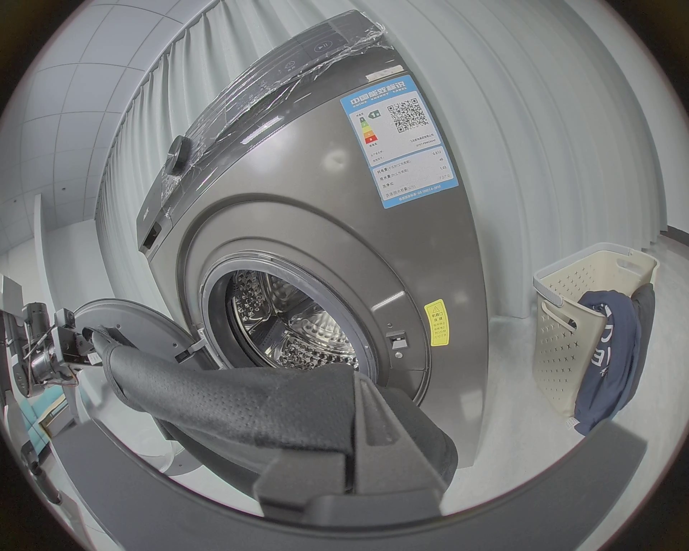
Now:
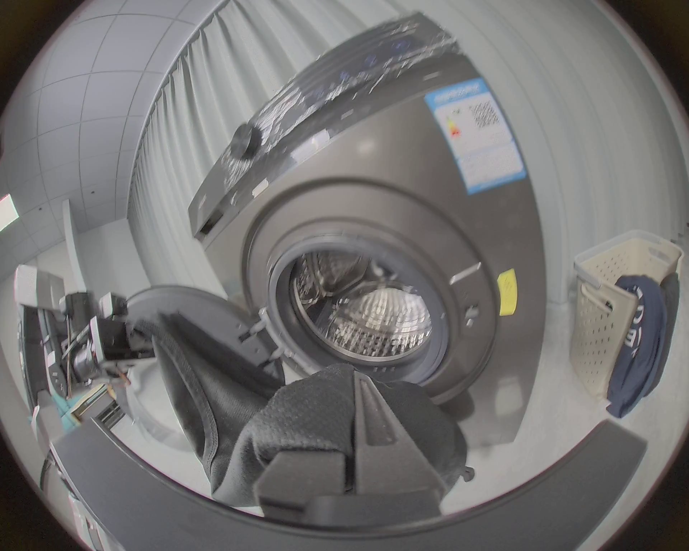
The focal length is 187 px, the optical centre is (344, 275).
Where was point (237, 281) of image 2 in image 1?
[175, 297]
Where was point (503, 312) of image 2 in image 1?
[435, 343]
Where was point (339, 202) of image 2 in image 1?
[255, 221]
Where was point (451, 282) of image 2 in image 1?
[373, 311]
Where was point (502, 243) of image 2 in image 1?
[429, 267]
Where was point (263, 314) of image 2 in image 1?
[202, 332]
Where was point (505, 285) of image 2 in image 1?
[433, 316]
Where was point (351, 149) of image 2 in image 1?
[263, 164]
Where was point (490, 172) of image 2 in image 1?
[411, 183]
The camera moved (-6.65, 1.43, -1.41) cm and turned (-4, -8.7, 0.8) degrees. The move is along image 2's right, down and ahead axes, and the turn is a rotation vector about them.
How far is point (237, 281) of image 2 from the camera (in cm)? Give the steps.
In image 1: (175, 297)
Lens distortion: too large to triangulate
Depth by eye ≈ 36.9 cm
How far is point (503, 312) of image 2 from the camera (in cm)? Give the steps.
In image 1: (435, 343)
Lens distortion: too large to triangulate
Depth by eye ≈ 17.9 cm
